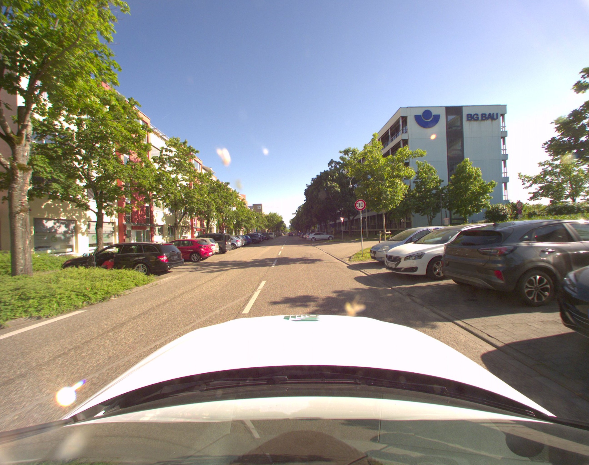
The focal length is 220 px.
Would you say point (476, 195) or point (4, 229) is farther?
point (476, 195)

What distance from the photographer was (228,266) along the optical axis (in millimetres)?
11490

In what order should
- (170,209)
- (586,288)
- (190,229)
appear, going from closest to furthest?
(586,288), (170,209), (190,229)

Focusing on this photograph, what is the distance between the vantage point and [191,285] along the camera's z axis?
7.27m

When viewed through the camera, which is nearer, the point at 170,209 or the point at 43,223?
the point at 43,223

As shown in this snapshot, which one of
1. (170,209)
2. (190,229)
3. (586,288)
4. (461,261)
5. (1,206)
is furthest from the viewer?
(190,229)

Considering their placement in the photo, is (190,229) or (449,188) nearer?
(449,188)

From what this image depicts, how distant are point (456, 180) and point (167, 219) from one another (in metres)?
39.1

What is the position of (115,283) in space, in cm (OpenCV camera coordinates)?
(-551, 155, 665)

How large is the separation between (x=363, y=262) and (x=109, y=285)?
9.74 meters

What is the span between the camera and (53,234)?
16159mm

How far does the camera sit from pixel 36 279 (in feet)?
19.8

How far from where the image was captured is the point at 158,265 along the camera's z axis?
9.08 m

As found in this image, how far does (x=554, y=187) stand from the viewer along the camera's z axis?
17279 mm

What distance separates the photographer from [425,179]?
27.7m

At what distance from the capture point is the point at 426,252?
6393mm

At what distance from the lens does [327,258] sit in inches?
516

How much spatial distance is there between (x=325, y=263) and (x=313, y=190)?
22804 mm

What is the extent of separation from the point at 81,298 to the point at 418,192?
31.8 metres

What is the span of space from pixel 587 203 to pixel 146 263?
89.3 ft

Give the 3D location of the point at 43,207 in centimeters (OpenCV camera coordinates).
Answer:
(-1791, -164, 1548)

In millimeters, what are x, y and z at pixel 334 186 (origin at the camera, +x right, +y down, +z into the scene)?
(4950, -5988, 30159)

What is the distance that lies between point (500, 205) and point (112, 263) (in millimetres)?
38761
